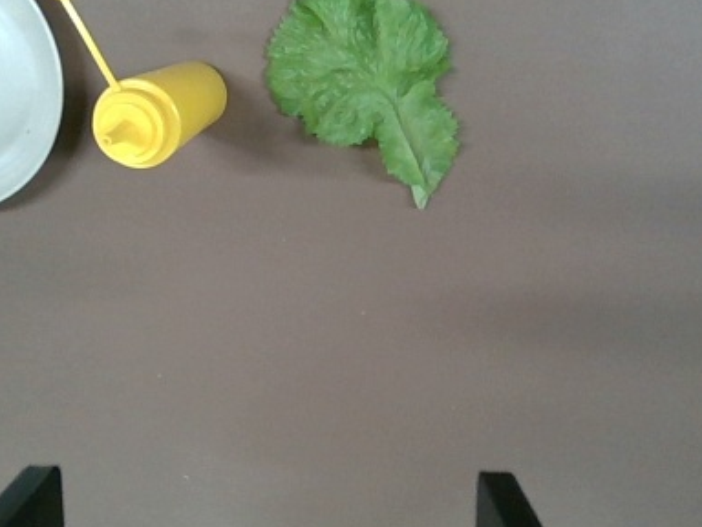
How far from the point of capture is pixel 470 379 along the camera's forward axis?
22.31 inches

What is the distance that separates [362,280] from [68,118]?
0.25 metres

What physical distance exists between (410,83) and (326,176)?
9.0 cm

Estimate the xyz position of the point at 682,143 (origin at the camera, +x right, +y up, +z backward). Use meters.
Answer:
(0.233, 0.085, -0.501)

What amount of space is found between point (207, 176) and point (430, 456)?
0.951 feet

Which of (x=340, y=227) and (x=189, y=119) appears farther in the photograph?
(x=340, y=227)

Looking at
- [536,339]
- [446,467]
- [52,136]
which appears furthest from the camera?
[446,467]

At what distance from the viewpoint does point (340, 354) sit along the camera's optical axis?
1.844 feet

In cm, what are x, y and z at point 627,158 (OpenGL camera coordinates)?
(19.6, 7.5, -50.5)

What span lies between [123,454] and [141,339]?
4.37 inches

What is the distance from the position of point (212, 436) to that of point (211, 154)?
0.24m

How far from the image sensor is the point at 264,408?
0.58 meters

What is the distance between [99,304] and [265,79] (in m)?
0.22

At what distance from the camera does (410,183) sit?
0.50m

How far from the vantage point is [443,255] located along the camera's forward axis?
1.746 feet

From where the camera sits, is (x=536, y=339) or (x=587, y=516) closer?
(x=536, y=339)

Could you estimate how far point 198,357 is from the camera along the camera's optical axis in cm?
56.6

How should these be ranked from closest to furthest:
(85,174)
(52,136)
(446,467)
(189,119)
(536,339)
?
(189,119) → (52,136) → (85,174) → (536,339) → (446,467)

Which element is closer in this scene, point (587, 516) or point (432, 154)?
point (432, 154)

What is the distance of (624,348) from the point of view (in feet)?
1.82

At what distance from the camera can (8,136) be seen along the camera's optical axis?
501 millimetres

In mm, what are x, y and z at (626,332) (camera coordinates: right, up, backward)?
(209, -52, -550)

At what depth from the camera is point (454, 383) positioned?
1.865 ft
